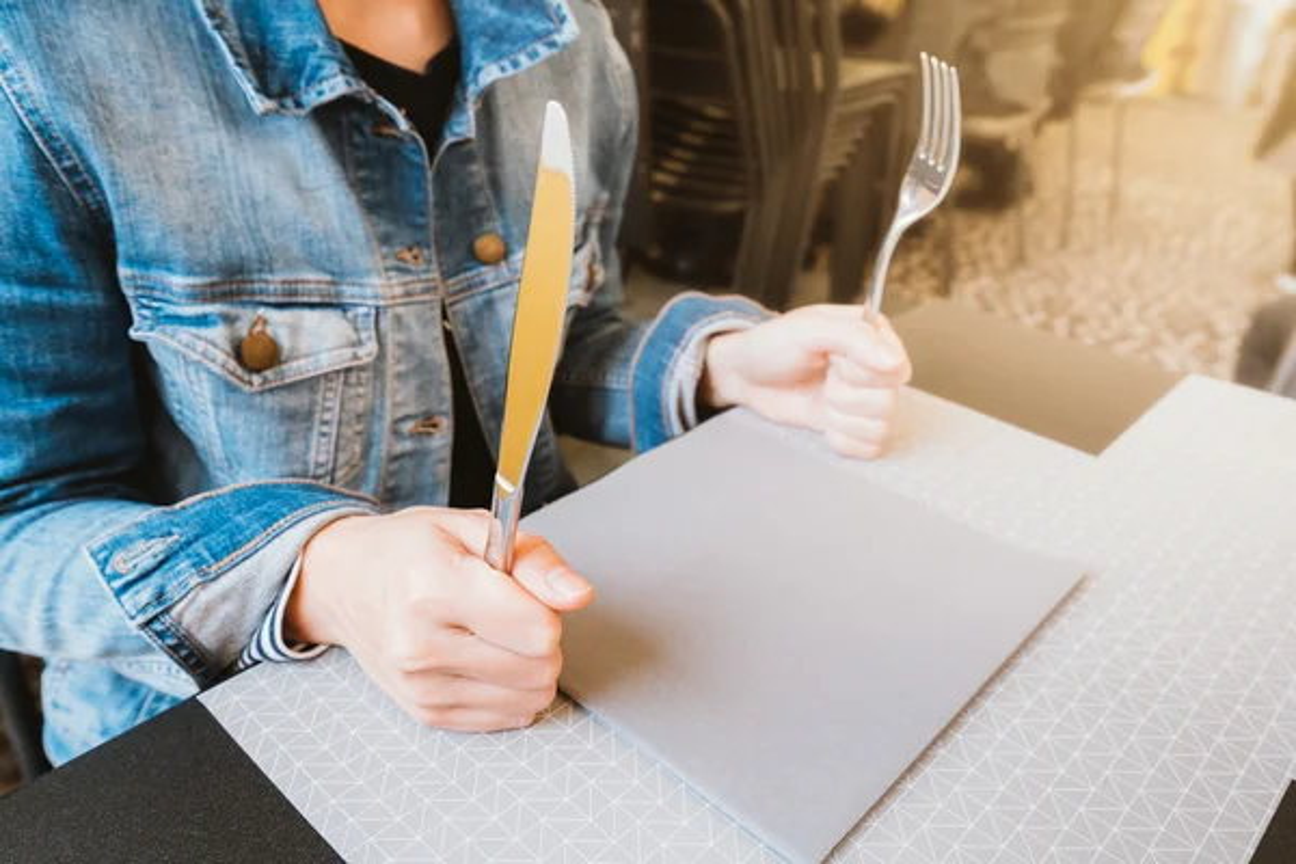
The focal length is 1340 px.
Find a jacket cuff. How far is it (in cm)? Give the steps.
Pixel: (214, 567)
Opposite edges: (126, 616), (357, 495)
Span in the image = sqrt((357 - 126)^2 + (616 - 495)^2) = 261 px
True span: about 9.6 cm
Depth = focal length * true span / span in the image = 1340 * 9.6 / 261 = 49.3 cm
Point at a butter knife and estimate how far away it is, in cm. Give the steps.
Pixel: (534, 335)
Opposite edges: (500, 569), (560, 106)
Span in the image = sqrt((560 - 500)^2 + (569 - 106)^2) = 467 px
True span: about 13.9 cm
Depth = focal length * true span / span in the image = 1340 * 13.9 / 467 = 39.9 cm
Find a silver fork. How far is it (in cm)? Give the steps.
Pixel: (925, 165)
Opposite edges: (878, 312), (955, 70)
Span in the image = sqrt((955 - 878)^2 + (312 - 70)^2) = 254 px
True span: about 11.8 cm
Depth = focal length * true span / span in the image = 1340 * 11.8 / 254 = 62.3 cm
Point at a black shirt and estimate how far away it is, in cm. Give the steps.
Pixel: (428, 126)
Opposite edges: (407, 70), (476, 506)
Span in the image = sqrt((476 - 407)^2 + (506 - 70)^2) = 441 px
True span: about 21.7 cm
Depth = focal length * true span / span in the image = 1340 * 21.7 / 441 = 65.9 cm
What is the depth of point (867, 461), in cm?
60.1
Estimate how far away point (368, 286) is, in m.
0.617
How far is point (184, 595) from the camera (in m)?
0.491
